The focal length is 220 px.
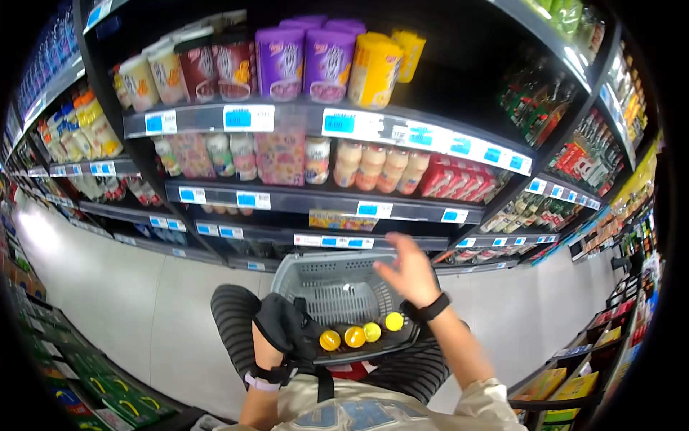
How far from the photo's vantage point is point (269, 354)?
286 mm

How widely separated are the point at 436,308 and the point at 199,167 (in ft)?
1.801

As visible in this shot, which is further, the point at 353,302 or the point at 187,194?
the point at 353,302

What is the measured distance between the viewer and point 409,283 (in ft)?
1.097

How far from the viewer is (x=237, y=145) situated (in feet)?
1.223

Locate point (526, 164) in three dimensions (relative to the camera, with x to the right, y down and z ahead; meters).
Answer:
(0.390, -0.100, 0.343)

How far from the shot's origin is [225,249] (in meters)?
0.837

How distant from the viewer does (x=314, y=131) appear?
0.348 metres

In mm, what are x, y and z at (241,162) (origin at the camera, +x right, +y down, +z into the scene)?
(-212, -107, 410)

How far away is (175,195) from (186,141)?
169mm

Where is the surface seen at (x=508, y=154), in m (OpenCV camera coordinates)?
(0.318, -0.111, 0.326)

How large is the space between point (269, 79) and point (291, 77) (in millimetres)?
30

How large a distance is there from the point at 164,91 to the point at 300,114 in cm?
24.2

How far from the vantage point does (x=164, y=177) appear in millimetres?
419

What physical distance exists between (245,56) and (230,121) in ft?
0.331

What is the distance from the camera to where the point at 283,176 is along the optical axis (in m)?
0.449

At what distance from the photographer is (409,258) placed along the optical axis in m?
0.351

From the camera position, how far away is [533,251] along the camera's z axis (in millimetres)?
1070

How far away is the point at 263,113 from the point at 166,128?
7.19 inches
